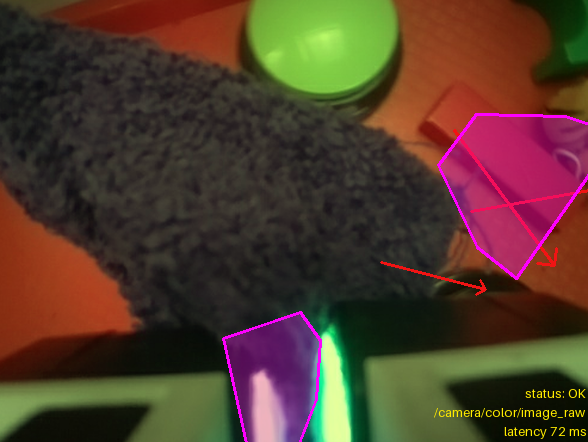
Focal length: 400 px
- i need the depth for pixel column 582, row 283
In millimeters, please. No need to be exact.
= 212
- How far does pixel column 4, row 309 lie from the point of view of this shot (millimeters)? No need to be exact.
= 216
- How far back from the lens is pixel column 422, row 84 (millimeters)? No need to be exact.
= 218
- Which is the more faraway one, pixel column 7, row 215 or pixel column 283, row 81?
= pixel column 7, row 215
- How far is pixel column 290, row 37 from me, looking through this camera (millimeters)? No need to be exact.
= 186
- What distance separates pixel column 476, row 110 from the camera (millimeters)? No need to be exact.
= 202
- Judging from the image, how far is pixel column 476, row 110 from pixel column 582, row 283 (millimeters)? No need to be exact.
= 116
